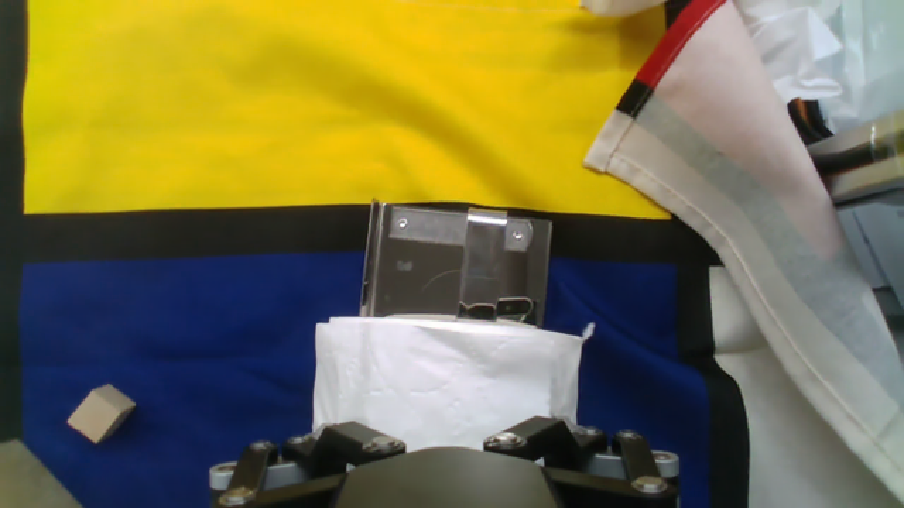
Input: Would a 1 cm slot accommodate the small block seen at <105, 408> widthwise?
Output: no
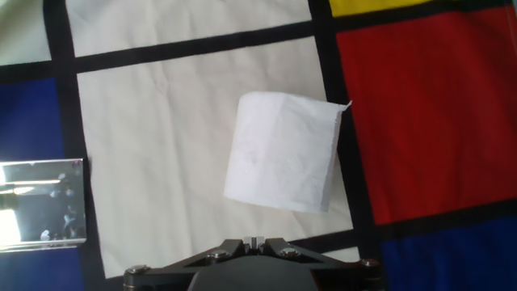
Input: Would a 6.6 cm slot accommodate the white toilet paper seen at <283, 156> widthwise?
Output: no
